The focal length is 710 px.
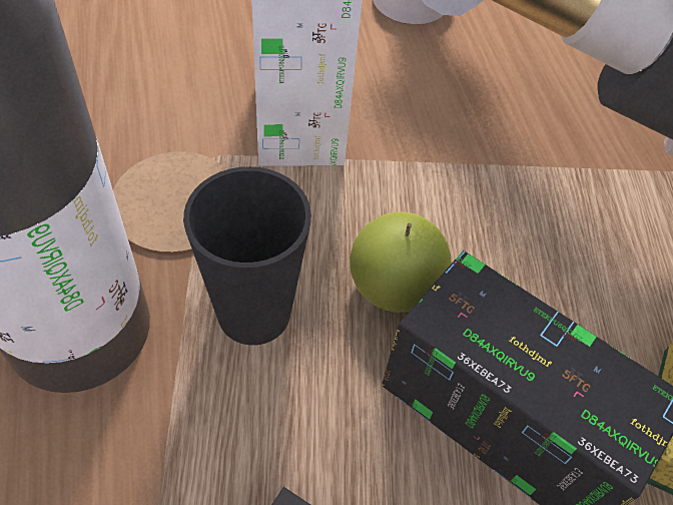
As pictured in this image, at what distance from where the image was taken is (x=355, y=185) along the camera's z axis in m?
0.520

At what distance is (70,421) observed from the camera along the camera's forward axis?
1.336 ft

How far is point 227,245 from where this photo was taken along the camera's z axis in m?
0.427

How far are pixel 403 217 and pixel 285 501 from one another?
0.178 m

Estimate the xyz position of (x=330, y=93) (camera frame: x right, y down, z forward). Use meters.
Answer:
(-0.004, -0.105, 0.470)

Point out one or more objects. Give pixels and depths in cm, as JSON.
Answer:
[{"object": "cup", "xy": [249, 232], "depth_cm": 42.6}, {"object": "coaster", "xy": [161, 199], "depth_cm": 49.7}, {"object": "box", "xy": [531, 390], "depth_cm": 35.1}]

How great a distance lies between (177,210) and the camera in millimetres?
492

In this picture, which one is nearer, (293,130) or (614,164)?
(293,130)

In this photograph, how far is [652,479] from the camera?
1.316ft

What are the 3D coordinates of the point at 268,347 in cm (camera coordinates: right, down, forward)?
(-4.2, 5.9, 44.2)

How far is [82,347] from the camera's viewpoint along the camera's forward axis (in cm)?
38.1

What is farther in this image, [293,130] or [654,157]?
[654,157]

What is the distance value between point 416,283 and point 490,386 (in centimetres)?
8.9

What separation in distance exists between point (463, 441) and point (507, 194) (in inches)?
7.79

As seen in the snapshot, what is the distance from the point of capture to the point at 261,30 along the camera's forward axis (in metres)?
0.425

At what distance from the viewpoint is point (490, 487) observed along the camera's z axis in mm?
401

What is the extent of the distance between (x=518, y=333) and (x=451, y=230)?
146mm
